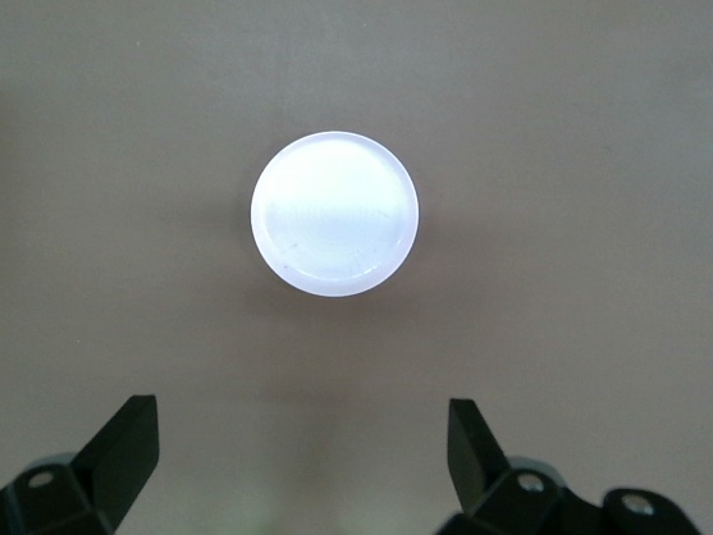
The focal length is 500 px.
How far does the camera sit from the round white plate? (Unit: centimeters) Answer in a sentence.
Measured from the camera, the round white plate is 56.0 centimetres away.
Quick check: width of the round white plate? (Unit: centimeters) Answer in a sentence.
The round white plate is roughly 18.5 centimetres across.
